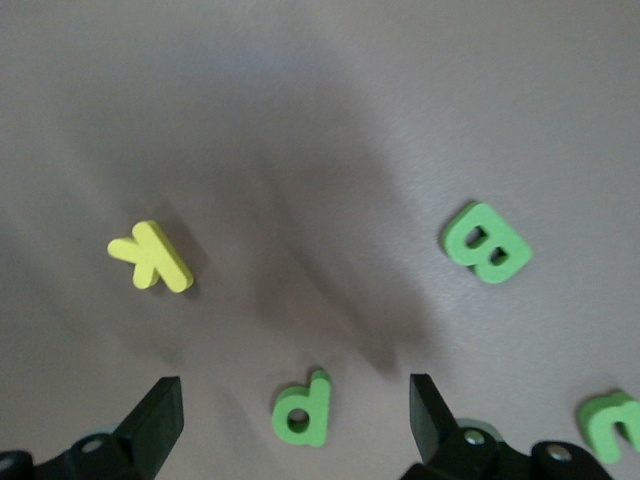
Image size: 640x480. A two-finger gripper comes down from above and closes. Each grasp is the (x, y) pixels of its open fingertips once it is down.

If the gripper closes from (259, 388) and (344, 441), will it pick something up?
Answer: Yes

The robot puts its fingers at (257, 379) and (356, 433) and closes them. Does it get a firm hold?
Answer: Yes

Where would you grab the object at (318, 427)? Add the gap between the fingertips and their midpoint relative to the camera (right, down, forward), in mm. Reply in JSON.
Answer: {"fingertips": [[252, 401], [352, 409]], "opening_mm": 44, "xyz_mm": [-9, 72, 170]}

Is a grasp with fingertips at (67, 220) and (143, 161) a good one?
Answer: No

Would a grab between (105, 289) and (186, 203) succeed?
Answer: Yes

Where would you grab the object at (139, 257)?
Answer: [[118, 289], [195, 232]]

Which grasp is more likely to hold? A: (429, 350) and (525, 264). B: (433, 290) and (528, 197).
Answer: B

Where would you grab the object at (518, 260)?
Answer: [[437, 285], [524, 205]]

